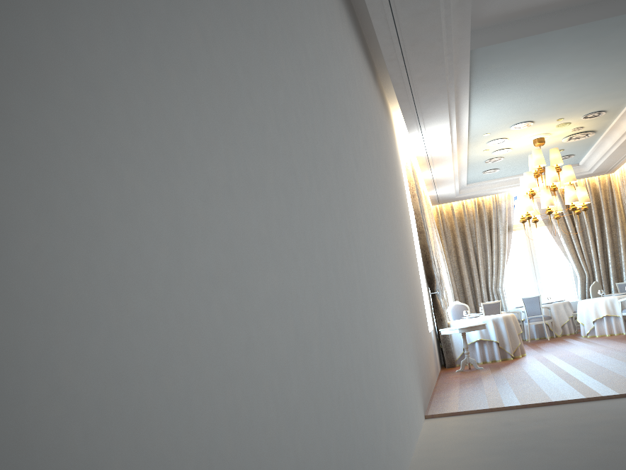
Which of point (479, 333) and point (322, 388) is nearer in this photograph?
point (322, 388)

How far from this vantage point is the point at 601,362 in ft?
30.6

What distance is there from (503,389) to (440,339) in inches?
155

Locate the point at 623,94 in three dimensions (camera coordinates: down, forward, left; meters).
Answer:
(-2.43, 10.96, -5.39)

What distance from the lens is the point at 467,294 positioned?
1769 cm

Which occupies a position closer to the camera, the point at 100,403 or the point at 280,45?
the point at 100,403

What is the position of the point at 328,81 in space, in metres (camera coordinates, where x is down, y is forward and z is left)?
(-1.03, 4.25, -0.10)

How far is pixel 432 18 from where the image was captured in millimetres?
6456

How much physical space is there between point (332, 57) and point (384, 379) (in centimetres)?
237

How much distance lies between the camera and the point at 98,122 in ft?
4.05

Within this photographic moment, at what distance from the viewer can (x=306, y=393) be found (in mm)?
2360

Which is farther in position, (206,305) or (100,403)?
(206,305)

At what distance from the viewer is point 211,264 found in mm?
1668

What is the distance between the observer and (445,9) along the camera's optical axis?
21.1 ft

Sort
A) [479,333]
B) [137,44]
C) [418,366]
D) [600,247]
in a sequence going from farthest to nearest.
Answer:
1. [600,247]
2. [479,333]
3. [418,366]
4. [137,44]

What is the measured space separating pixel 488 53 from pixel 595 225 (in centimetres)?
1063

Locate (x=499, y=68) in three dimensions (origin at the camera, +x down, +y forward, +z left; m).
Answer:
(-2.33, 8.85, -2.61)

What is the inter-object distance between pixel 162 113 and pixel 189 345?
56 centimetres

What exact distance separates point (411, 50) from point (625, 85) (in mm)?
5249

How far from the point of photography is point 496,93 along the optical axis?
32.6 ft

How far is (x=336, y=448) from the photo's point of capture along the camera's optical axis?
8.74 feet

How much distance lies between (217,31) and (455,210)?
16.8 meters

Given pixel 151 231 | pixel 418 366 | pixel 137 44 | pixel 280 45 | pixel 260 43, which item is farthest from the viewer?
pixel 418 366
